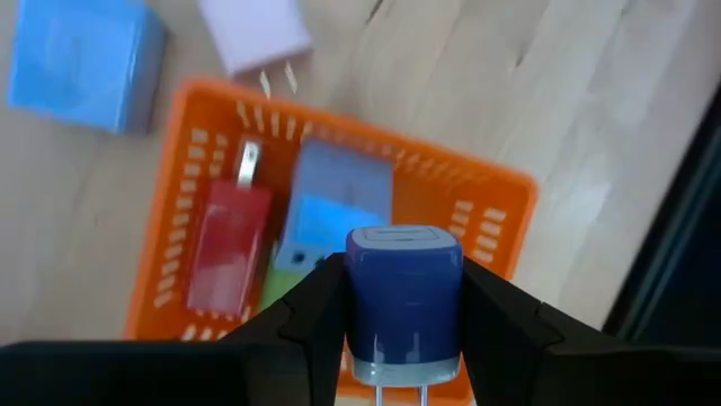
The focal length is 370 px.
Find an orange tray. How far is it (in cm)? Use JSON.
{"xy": [496, 209], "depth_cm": 17.8}
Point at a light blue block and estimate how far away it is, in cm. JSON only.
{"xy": [82, 61], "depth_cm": 14.5}
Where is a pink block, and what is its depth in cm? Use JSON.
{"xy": [254, 33], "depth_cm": 15.6}
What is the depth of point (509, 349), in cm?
6.7
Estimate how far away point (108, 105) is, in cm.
15.0
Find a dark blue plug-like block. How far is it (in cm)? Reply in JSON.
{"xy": [404, 296], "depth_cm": 8.2}
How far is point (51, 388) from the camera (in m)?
0.037
